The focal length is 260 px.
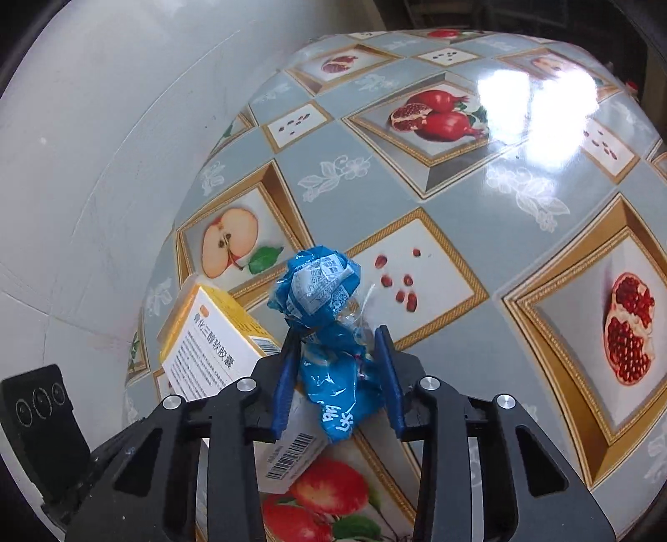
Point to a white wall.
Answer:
[84,167]

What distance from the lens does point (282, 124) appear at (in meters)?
0.244

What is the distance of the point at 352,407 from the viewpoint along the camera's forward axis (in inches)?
3.49

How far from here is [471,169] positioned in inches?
5.58

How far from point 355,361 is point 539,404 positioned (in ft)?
0.307

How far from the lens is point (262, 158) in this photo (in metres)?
0.231

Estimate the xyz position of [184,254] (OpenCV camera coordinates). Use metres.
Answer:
(-0.156, -0.020, 0.221)

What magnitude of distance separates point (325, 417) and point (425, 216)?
11.9 cm

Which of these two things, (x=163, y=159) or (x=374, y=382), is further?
(x=163, y=159)

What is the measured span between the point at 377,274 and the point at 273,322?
0.072m

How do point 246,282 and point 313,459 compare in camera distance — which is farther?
point 246,282

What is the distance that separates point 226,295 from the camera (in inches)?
6.59

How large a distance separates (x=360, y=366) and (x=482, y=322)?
64 millimetres

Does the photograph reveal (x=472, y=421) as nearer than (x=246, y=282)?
Yes

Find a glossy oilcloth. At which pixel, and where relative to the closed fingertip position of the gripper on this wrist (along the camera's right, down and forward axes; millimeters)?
(438, 200), offset (58, -81, 14)

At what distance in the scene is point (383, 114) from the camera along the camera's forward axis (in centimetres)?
19.4

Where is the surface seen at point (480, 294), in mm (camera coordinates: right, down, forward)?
(70, 10, 115)

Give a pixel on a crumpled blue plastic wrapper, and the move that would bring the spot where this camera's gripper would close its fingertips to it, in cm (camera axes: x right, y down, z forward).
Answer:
(321, 284), offset (-0.7, -3.4, -4.6)

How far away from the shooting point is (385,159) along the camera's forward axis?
0.565 ft

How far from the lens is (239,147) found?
253mm
